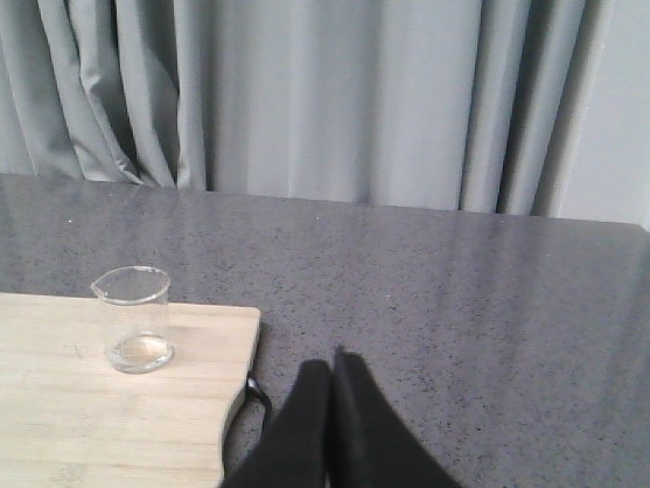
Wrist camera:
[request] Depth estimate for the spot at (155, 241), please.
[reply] 63.4 cm
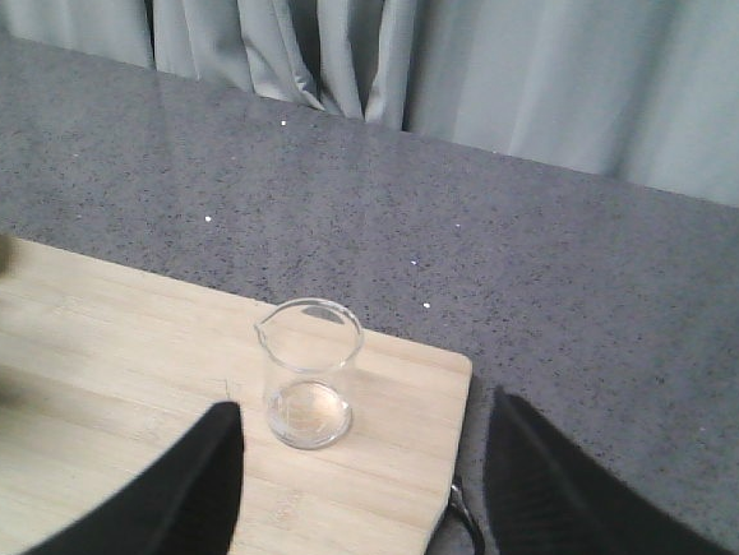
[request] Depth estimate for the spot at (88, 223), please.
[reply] 46.6 cm
